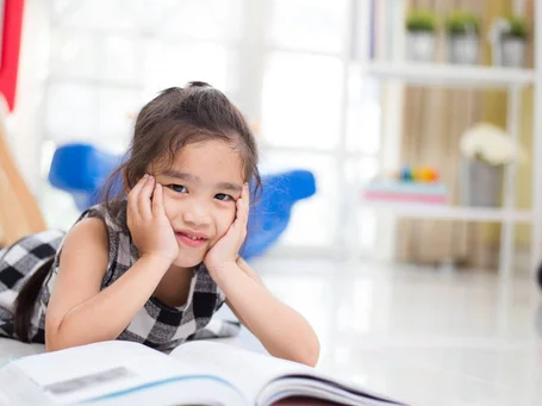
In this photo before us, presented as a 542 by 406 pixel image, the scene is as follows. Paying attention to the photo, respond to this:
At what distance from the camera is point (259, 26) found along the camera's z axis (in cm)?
416

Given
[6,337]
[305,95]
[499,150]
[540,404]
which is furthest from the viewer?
[305,95]

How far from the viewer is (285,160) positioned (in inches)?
166

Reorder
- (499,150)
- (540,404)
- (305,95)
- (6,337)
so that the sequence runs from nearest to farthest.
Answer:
(540,404) < (6,337) < (499,150) < (305,95)

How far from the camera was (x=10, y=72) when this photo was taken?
8.03 ft

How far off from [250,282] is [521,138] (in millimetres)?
3289

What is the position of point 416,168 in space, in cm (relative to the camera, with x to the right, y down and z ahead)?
(71, -17, 399)

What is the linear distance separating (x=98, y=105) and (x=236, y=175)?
298 cm

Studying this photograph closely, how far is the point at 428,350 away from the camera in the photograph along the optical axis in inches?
57.8

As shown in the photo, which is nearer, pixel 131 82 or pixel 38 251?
pixel 38 251

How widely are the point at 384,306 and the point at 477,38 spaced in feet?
6.29

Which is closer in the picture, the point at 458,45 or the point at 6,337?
the point at 6,337

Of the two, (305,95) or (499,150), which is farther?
(305,95)

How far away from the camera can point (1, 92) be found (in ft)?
8.00

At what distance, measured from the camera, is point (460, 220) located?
4025 mm

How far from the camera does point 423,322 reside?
1.90 m

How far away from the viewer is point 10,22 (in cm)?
247

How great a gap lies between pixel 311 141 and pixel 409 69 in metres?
0.87

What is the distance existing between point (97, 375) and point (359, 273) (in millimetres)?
2677

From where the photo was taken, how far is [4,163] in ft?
7.47

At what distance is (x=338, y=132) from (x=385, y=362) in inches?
123

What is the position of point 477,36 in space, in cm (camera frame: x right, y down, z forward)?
(93, -75, 370)

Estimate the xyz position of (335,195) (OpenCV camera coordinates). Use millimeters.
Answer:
(338, -38, 4315)
